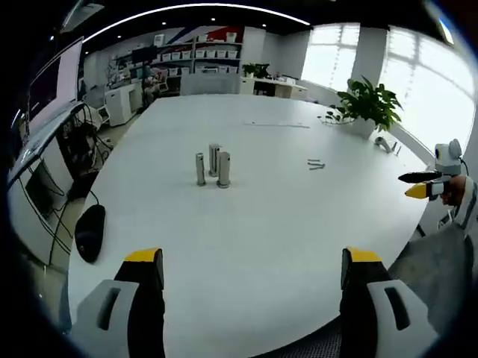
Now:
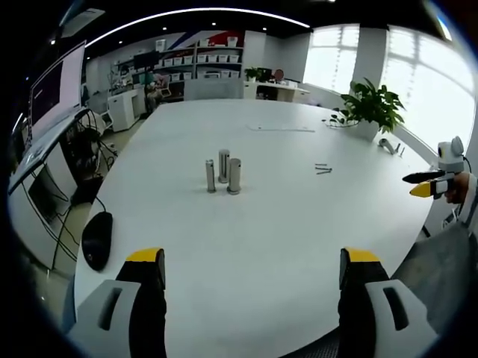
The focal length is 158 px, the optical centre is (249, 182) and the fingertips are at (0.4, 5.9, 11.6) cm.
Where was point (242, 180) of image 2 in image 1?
[233, 175]
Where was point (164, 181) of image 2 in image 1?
[156, 175]
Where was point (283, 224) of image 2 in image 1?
[275, 219]
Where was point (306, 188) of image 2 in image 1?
[299, 183]
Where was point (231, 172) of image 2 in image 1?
[220, 166]
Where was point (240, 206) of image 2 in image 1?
[232, 200]
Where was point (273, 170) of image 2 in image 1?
[266, 165]
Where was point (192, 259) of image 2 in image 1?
[183, 255]
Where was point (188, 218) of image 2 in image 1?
[179, 212]
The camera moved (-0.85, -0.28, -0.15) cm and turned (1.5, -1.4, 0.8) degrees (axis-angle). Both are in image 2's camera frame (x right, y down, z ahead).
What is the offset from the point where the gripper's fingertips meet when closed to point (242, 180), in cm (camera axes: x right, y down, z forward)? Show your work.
In image 1: (233, 175)
Lens distortion: small
Corrected for the turn = (233, 175) rotated by (-1.5, 1.4, -0.8) degrees = (237, 179)
Parallax in x = 237 - 242 = -5 px, too small to triangulate
Depth: about 32.0 cm
Right of the camera: about -1.3 cm
Down from the camera: about -0.2 cm
From the fingertips = (right, down, depth) - fingertips = (-1.3, -0.2, 32.0) - (0.4, 5.9, 11.6) = (-1.7, -6.1, 20.4) cm
Between the fingers? no
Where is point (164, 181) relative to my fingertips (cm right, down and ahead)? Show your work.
In image 1: (156, 175)
Lens distortion: too large to triangulate
Depth: about 29.5 cm
Right of the camera: about -17.6 cm
Down from the camera: about -0.1 cm
From the fingertips = (right, down, depth) - fingertips = (-17.6, -0.1, 29.5) - (0.4, 5.9, 11.6) = (-18.0, -6.0, 17.9) cm
Between the fingers? no
